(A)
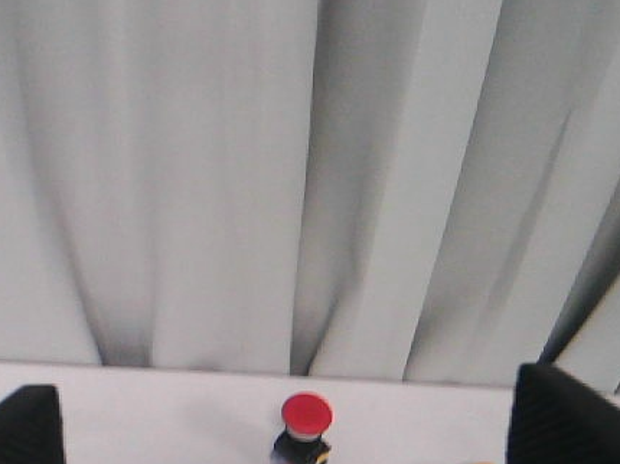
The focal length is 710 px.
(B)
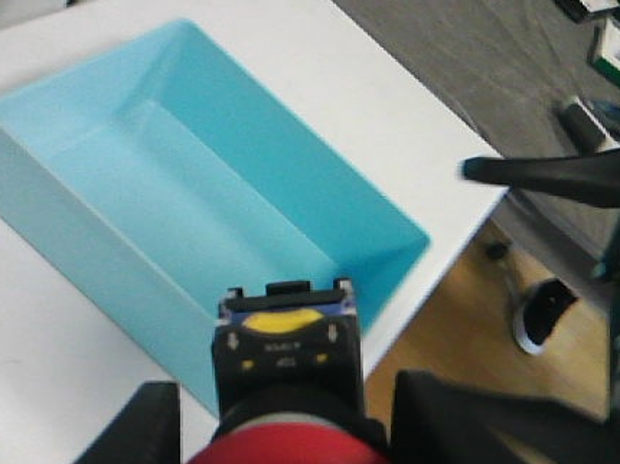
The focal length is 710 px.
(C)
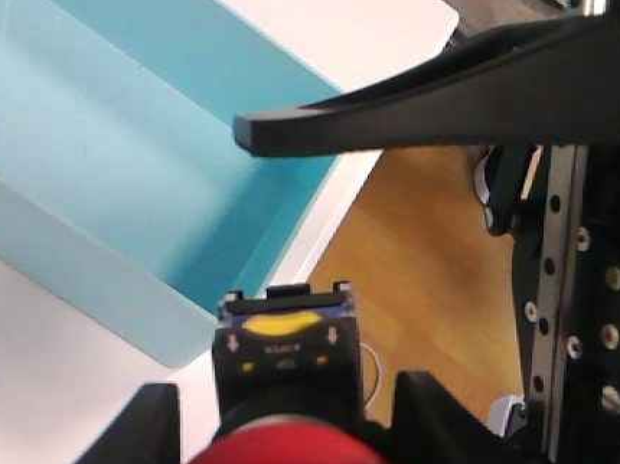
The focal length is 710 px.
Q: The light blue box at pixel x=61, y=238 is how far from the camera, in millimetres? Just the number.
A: 418
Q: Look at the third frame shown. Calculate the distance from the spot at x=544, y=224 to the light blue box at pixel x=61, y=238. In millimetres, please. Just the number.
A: 314
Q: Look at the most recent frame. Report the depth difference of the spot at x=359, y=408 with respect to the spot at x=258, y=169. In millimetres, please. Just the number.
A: -491
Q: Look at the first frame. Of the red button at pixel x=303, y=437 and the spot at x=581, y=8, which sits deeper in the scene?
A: red button at pixel x=303, y=437
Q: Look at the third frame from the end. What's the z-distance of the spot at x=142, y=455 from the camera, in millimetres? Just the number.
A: 575
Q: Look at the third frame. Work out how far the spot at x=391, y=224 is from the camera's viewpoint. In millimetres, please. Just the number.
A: 1694
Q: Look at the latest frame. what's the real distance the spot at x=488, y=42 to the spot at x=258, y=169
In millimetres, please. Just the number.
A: 467
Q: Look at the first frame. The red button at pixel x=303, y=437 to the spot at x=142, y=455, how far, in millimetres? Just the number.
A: 145
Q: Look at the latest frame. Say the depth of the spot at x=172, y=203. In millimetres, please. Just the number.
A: 561
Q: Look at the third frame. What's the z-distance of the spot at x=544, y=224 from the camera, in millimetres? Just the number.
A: 182
